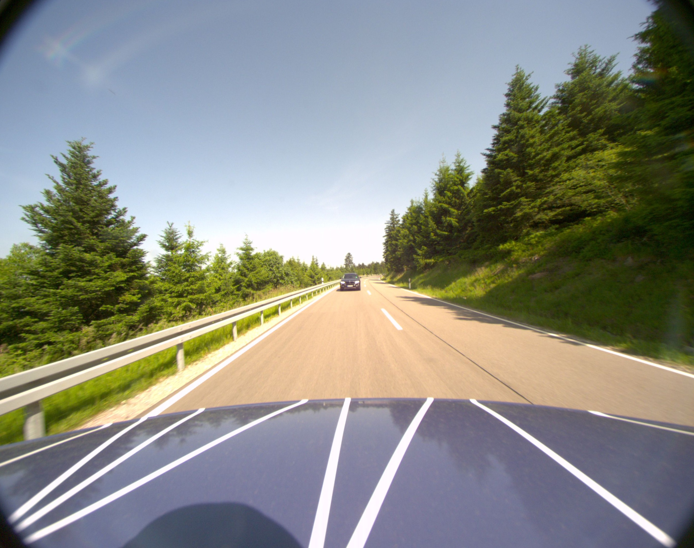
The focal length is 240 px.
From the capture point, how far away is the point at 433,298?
15951mm

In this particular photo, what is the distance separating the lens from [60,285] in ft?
31.2

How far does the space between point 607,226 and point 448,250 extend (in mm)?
19261

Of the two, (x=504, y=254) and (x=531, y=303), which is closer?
(x=531, y=303)

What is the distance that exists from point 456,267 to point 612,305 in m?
15.4

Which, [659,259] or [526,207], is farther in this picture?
[526,207]

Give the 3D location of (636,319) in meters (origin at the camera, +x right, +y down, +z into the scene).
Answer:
(7.58, 1.14, 6.41)

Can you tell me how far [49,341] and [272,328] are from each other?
26.7 feet

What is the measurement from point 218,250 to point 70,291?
1435 cm

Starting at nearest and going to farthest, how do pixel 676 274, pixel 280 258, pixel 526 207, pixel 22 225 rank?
pixel 676 274, pixel 22 225, pixel 526 207, pixel 280 258

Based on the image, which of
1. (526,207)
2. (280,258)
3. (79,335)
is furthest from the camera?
(280,258)

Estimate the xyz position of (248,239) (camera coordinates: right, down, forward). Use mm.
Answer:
(-9465, -3514, 23170)

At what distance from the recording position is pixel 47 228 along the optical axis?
928 cm

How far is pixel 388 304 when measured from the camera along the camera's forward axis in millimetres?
12977

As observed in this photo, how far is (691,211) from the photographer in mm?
5959

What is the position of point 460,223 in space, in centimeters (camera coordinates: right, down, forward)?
(1272, -607, 2761)

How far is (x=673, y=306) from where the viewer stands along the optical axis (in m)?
6.06

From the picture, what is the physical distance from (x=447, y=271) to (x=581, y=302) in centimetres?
1598

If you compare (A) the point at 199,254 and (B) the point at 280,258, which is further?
(B) the point at 280,258

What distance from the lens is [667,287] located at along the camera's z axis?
6.59 m

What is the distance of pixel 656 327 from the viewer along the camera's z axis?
5934 millimetres

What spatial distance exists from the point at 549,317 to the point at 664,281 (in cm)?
287

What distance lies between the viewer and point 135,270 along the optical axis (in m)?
13.7
